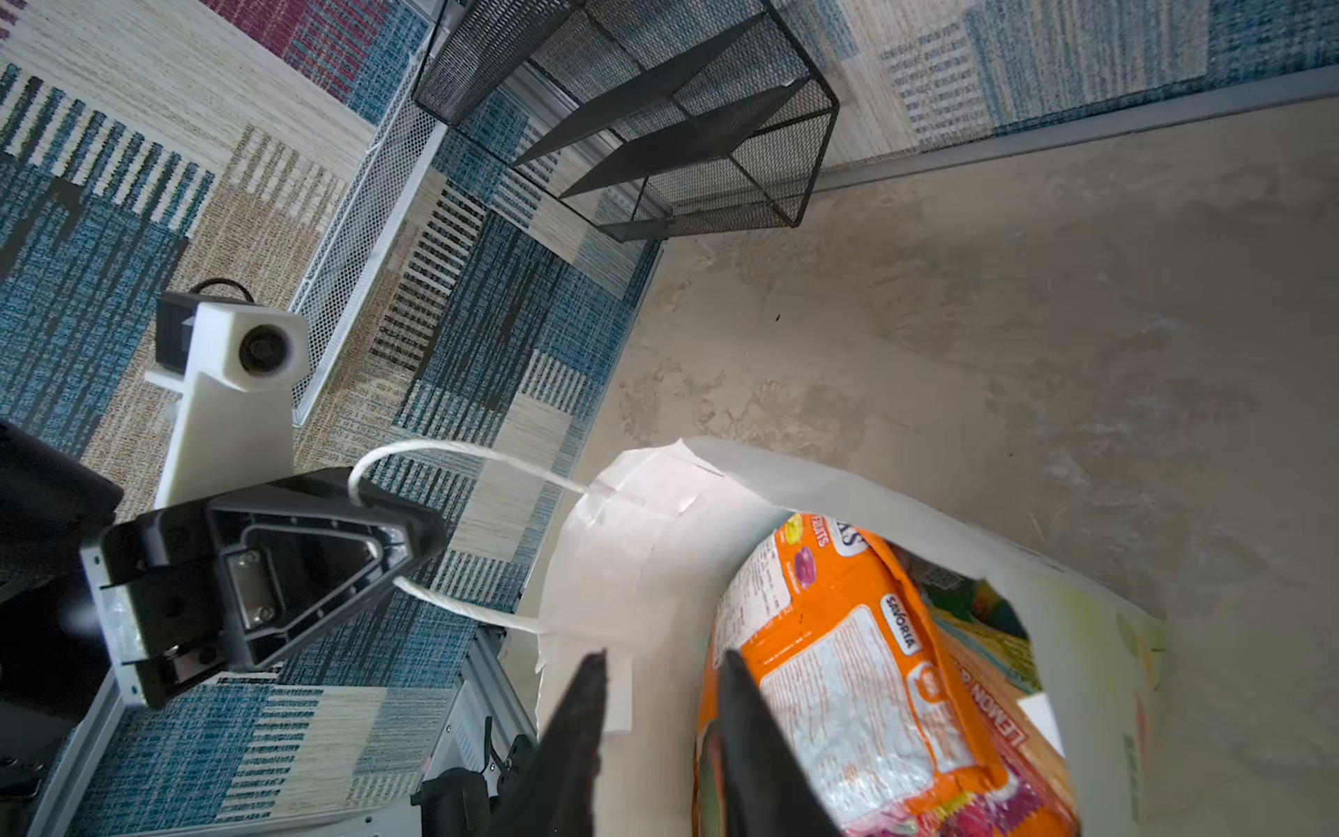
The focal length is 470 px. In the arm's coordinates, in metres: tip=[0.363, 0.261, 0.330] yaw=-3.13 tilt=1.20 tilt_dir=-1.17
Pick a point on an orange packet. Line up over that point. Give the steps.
Orange packet: at (825, 620)
Where the gripper would land: (882, 703)
Offset right in the picture ≈ -0.018 m
Offset up in the picture ≈ 0.028 m
Picture right, in the arm's axes = (cos(yaw), sin(yaw)) = (cos(-3.13), sin(-3.13)) = (-1.000, -0.012)
Picture up, in the arm's axes = (-sin(yaw), cos(yaw)) = (0.012, -1.000)
Move = offset right × picture right + offset up × picture up = -0.018 × (-1.000, -0.012) + 0.028 × (0.012, -1.000) = (0.018, -0.028) m
Goal = tip + move = (0.363, 0.261) + (0.018, -0.028) = (0.381, 0.233) m
Length of the move = √(0.018² + (-0.028)²) = 0.033 m
Lined up to begin with (within 0.02 m)? 0.033 ≥ 0.02, so no
